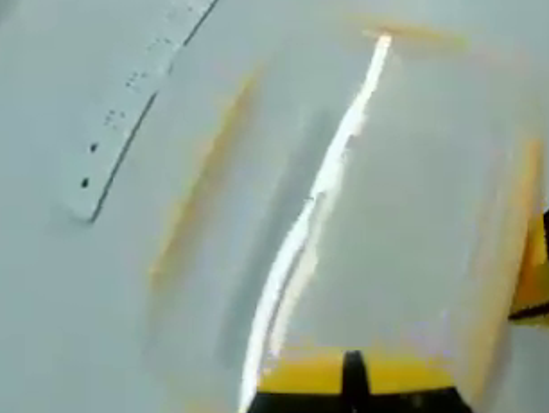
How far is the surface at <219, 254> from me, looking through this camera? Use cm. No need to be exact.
24 centimetres
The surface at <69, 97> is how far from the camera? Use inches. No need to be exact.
14 inches
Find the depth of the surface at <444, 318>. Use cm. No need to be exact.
19 centimetres
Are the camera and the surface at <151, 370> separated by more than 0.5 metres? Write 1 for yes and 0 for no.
0
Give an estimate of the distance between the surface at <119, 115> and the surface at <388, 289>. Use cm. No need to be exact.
27 centimetres
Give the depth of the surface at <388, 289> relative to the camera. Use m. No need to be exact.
0.20 metres
